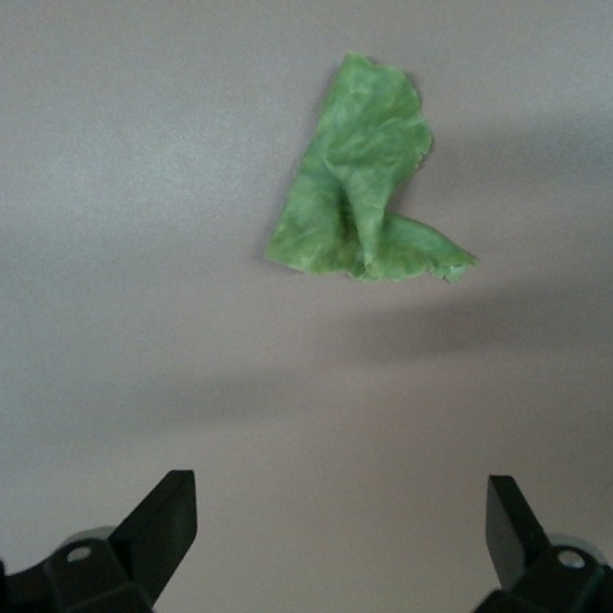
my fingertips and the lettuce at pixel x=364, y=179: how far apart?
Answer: 149 mm.
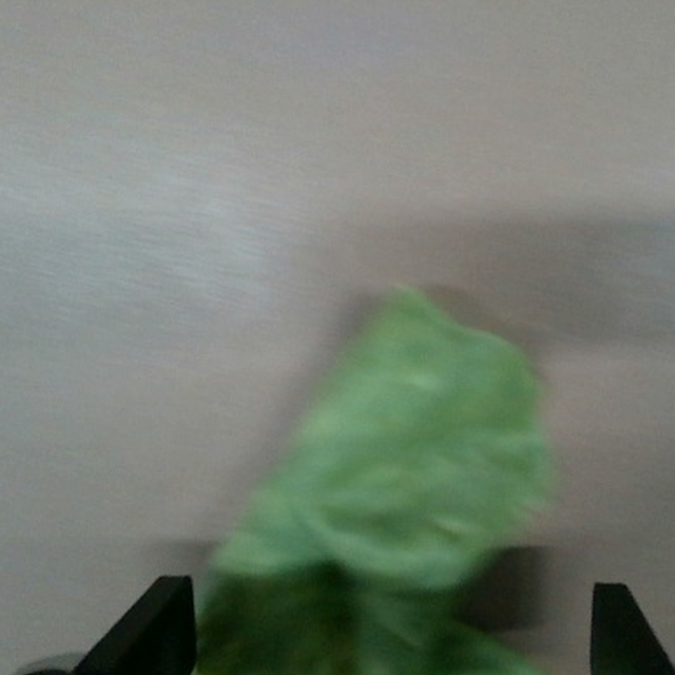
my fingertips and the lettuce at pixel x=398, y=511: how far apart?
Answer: 38 mm.
